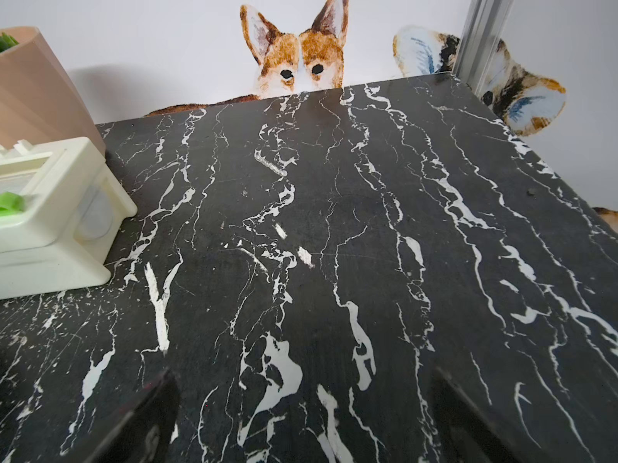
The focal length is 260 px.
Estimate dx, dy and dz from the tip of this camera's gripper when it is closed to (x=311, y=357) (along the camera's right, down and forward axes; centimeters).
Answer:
(0.2, 2.2, 6.9)

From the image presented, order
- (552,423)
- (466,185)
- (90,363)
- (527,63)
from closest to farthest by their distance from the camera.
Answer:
(552,423)
(90,363)
(466,185)
(527,63)

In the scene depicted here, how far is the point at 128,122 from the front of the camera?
0.385 metres

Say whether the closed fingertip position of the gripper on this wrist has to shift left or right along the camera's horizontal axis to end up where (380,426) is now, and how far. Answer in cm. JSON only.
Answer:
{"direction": "right", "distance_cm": 3.9}

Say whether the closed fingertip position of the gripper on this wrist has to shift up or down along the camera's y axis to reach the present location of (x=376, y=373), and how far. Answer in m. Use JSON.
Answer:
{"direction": "down", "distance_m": 0.027}

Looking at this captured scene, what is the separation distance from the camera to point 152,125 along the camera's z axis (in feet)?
1.215

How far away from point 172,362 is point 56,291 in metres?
0.130

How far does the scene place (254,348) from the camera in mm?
170

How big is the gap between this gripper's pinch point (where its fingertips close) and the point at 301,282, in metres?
0.103

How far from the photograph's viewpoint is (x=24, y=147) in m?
0.201

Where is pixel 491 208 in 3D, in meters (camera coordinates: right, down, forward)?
(0.156, -0.018, 0.224)

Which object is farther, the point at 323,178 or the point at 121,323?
the point at 323,178

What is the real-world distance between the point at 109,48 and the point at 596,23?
55.4 centimetres

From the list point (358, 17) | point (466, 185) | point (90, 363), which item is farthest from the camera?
point (358, 17)

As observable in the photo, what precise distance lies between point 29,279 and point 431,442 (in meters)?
0.291

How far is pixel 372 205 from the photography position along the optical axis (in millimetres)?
238

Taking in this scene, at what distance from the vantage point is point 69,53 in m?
0.359

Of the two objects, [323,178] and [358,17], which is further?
[358,17]

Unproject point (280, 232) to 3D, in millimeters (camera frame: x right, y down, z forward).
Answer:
(-25, 1, 228)

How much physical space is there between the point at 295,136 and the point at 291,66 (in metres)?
0.142

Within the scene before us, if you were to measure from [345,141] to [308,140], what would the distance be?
4.4 cm

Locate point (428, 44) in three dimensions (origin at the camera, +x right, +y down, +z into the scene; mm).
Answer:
(173, -253, 380)

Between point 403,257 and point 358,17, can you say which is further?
point 358,17

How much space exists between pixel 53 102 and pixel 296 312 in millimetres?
307

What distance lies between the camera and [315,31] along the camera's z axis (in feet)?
1.188

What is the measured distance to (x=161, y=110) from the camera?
0.420 meters

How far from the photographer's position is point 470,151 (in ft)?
0.897
